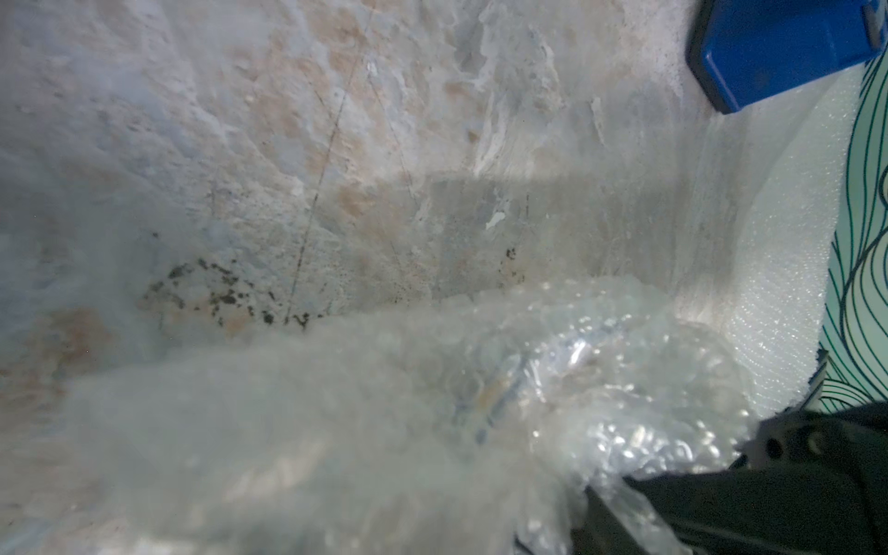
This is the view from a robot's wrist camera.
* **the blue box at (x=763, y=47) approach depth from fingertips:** 15.0 centimetres
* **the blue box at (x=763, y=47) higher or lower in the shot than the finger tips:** higher
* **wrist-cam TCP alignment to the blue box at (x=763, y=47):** 18.4 centimetres to the right, 12.0 centimetres up
